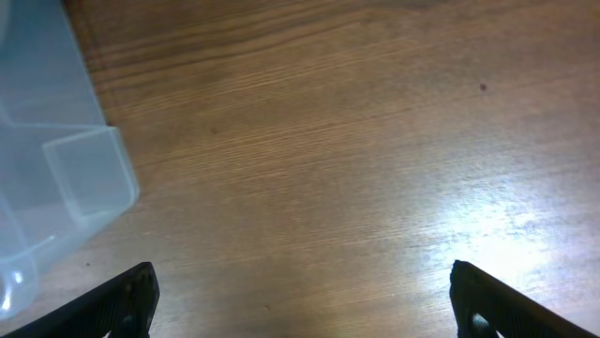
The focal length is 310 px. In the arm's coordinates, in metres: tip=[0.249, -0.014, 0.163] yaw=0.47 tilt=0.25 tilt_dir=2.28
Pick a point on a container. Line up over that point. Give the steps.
Container: pixel (67, 177)
Where the gripper would land: (310, 170)
Gap right in the picture: about -0.179 m
Gap up in the picture: about 0.002 m
Picture right, in the arm's axes = (cos(yaw), sin(yaw)) = (cos(0.47), sin(0.47)) = (0.892, 0.453)
Picture up, in the arm's axes = (-sin(yaw), cos(yaw)) = (-0.453, 0.892)
Move = gap right * picture right + gap up * picture up = -0.179 * (0.892, 0.453) + 0.002 * (-0.453, 0.892) = (-0.161, -0.079) m
Goal = tip + move = (0.249, -0.014) + (-0.161, -0.079) = (0.088, -0.093) m
Distance to move = sqrt((-0.161)^2 + (-0.079)^2) = 0.179 m
Already lined up (within 0.02 m)? 0.179 >= 0.02, so no
